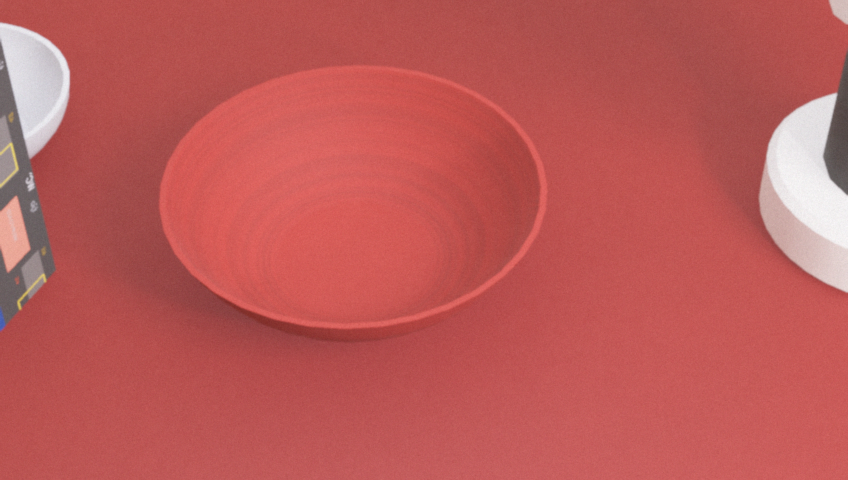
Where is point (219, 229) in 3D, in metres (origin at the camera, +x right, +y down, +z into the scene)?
(-0.101, -0.005, 0.775)

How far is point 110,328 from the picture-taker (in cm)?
75.5

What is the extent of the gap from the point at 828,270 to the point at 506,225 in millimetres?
158

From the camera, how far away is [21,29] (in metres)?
0.86

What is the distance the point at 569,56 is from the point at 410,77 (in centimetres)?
13.2

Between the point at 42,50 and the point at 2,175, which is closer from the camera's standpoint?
the point at 2,175

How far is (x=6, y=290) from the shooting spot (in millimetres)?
747

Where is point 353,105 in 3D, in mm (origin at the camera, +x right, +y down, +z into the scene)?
(-37, -70, 818)

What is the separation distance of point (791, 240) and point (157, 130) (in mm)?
342

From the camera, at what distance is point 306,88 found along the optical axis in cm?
81.2

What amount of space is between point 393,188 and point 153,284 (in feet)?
0.44

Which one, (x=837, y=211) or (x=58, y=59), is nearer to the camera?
(x=837, y=211)

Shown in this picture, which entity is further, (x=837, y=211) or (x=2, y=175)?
(x=837, y=211)

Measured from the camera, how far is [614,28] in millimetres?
923

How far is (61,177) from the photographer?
832 millimetres

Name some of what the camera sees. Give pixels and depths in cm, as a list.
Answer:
- bowl [353, 201]: 81.2 cm

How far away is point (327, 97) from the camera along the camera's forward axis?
32.13 inches

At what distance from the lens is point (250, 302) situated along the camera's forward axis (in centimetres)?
74.3
